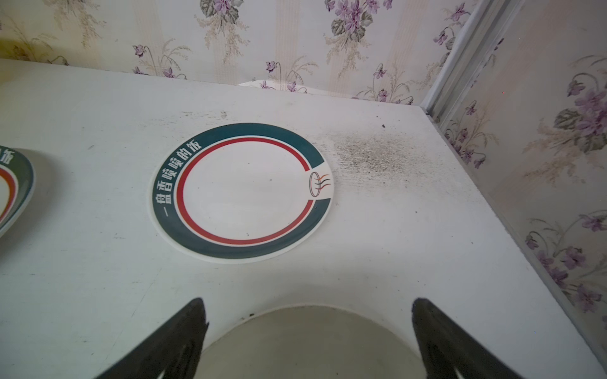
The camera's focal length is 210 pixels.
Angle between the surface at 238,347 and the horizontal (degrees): 0
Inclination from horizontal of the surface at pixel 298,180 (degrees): 8
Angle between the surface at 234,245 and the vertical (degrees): 67
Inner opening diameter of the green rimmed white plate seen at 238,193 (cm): 17
